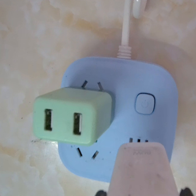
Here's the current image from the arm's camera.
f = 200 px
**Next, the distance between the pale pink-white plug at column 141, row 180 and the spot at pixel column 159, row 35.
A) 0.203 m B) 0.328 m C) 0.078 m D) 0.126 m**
D) 0.126 m

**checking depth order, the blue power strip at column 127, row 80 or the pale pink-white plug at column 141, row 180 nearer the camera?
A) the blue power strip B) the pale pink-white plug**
B) the pale pink-white plug

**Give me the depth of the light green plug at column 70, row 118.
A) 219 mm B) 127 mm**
B) 127 mm

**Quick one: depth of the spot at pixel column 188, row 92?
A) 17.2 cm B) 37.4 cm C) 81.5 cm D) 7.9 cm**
A) 17.2 cm

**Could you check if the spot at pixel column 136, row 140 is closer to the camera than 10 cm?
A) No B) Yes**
A) No

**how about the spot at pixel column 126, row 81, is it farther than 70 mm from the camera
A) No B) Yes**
B) Yes

